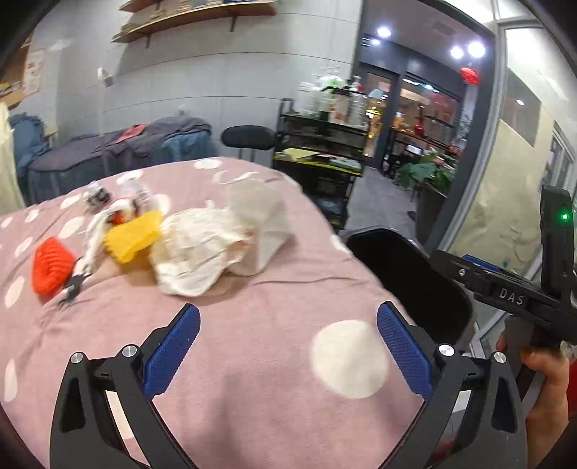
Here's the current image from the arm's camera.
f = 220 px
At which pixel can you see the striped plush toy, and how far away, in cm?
Not in the image
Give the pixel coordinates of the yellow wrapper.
[133, 235]
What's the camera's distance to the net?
Not found
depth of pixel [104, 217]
22.3 cm
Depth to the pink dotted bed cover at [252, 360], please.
14.9 cm
